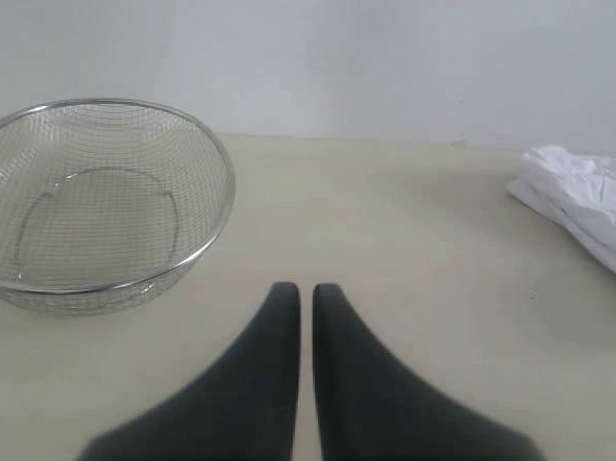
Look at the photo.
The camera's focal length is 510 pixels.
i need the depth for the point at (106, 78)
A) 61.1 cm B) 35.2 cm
A)
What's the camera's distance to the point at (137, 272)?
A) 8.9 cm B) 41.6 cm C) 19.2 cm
B)
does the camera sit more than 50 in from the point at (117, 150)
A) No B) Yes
A)
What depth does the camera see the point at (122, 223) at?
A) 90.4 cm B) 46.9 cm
B)
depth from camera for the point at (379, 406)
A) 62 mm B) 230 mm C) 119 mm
A)
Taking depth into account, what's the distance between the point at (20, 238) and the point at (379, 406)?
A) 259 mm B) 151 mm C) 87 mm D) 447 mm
D)
